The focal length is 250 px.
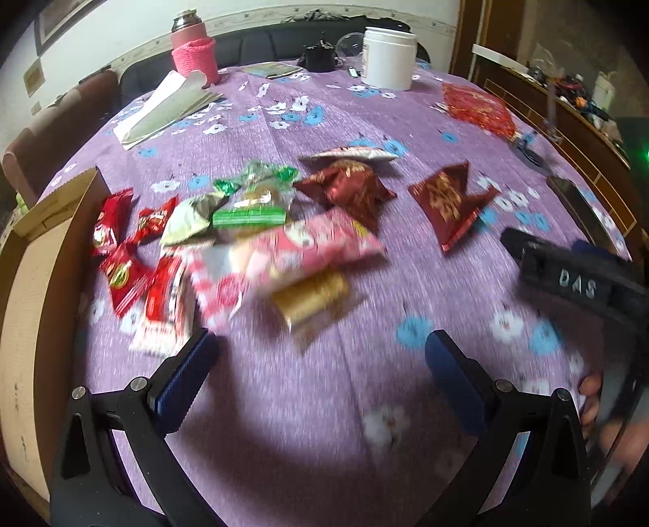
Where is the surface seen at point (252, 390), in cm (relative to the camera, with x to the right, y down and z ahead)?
(-3.1, 5.7, 10.0)

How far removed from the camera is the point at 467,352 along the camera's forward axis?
10.7cm

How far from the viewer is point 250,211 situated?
0.121 meters

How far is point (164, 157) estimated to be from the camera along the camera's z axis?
20.6cm

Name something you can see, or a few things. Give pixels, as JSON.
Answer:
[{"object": "cardboard box", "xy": [37, 260]}]

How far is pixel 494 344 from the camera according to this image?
10.8cm

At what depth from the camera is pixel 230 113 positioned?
0.833 feet

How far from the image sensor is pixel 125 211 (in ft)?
0.525

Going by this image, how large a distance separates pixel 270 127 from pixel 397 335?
0.220 m

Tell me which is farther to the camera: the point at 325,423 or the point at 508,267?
the point at 508,267

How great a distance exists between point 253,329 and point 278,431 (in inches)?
2.01

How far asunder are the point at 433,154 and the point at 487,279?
5.37 inches

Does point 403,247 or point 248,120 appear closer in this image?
point 403,247

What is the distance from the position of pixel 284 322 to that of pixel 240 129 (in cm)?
20.8

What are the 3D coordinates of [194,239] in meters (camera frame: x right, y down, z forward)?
(-0.074, -0.015, 0.131)

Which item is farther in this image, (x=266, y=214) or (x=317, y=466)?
(x=266, y=214)

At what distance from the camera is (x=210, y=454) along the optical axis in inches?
3.17

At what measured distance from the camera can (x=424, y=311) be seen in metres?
0.121
